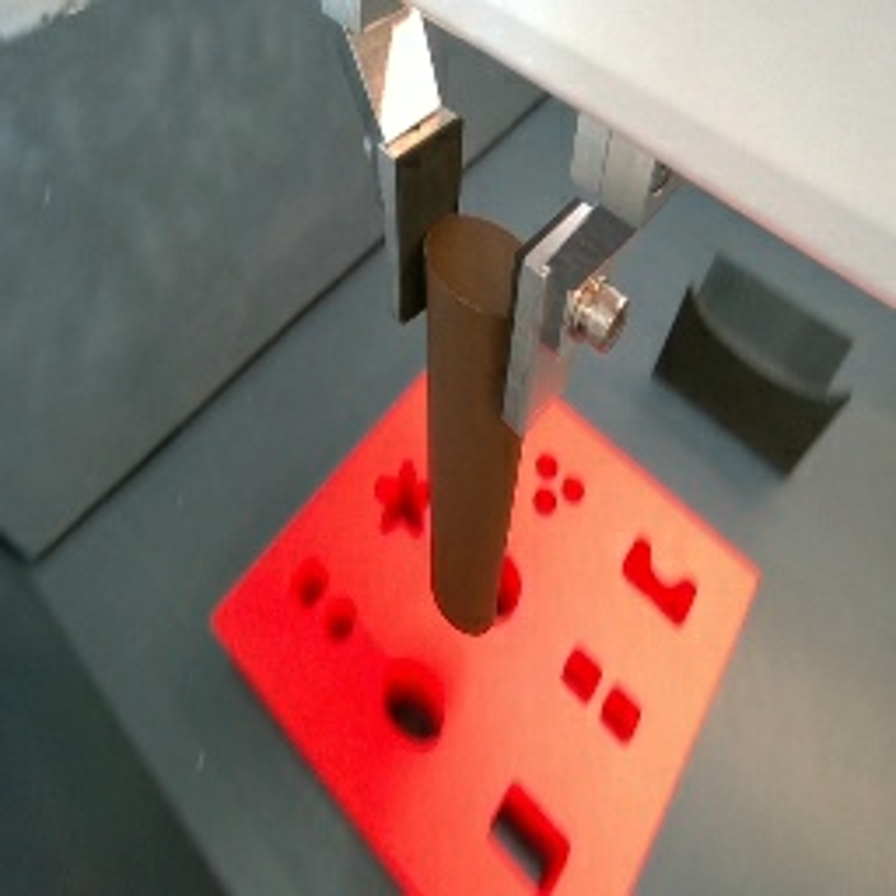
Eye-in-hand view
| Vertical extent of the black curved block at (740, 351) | 6.2 centimeters |
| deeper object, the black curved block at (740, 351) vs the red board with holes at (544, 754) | the black curved block |
